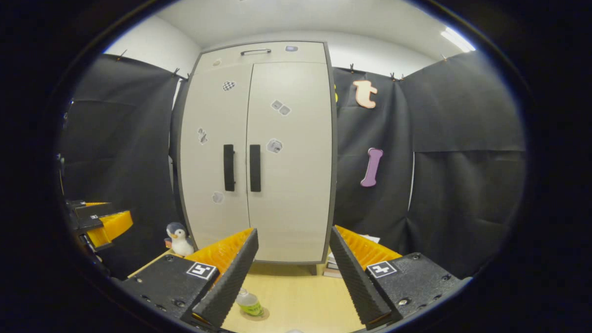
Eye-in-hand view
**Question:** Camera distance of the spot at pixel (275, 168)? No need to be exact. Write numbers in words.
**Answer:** forty-four centimetres

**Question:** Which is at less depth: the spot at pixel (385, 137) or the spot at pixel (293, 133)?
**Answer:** the spot at pixel (293, 133)

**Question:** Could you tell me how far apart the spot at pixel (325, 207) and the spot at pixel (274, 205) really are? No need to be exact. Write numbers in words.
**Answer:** sixteen centimetres

